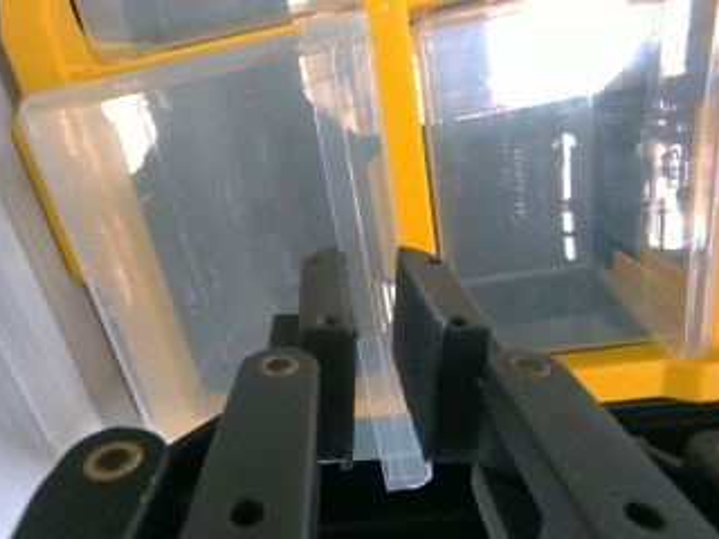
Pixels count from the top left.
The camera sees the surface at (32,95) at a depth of 127 mm.
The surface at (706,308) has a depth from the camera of 160 mm.
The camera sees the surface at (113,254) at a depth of 151 mm.
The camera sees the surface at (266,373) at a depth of 71 mm.
